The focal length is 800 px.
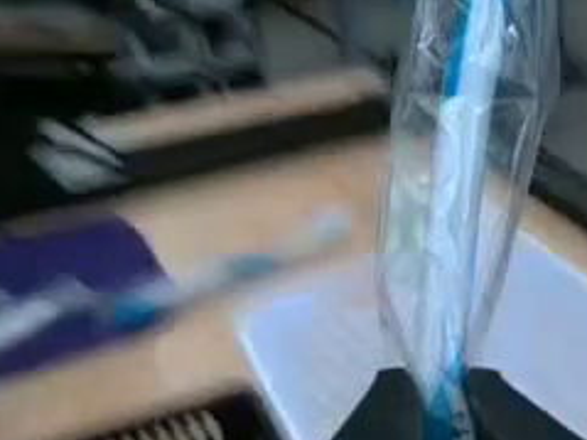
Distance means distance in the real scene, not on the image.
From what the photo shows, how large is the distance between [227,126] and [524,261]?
434mm

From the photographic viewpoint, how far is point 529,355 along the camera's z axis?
379 millimetres

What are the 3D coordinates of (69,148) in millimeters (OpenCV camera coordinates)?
(-186, -59, 687)

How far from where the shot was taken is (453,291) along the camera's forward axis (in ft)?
0.341

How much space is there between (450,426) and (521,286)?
0.299m

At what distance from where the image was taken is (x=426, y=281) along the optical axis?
0.105 m

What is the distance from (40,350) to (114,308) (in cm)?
5.2

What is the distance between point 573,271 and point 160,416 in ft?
0.629

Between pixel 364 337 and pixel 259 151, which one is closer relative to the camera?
pixel 364 337

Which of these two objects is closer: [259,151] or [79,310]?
[79,310]

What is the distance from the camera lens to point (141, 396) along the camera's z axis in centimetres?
44.2

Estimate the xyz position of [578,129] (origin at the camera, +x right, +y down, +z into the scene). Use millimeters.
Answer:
(1048, -332, 2855)

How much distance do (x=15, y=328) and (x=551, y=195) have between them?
0.377 m

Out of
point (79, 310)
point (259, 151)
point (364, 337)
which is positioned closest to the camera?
point (364, 337)

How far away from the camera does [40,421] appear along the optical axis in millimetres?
432

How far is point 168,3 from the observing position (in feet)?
7.251

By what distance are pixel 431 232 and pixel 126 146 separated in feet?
2.126

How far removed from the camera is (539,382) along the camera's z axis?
0.374 meters

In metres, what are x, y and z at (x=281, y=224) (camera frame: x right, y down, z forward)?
(-0.008, 0.004, 0.602)

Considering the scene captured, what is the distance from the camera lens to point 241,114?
78.3 cm

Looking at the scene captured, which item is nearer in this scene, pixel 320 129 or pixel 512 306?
pixel 512 306

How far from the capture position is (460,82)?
0.113 metres

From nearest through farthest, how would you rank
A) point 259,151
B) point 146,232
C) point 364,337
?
point 364,337 < point 146,232 < point 259,151
